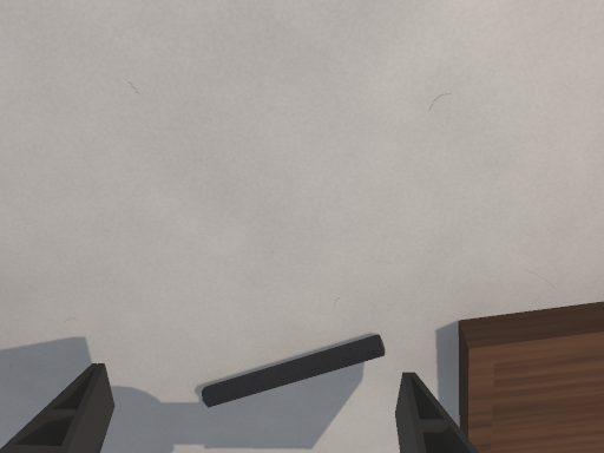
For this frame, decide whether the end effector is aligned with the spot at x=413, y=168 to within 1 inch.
No
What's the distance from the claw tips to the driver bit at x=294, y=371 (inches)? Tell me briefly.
0.6 inches.
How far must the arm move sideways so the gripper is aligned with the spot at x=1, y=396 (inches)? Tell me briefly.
3.1 inches left.
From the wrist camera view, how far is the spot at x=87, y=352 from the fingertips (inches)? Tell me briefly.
About 2.0 inches straight-line.
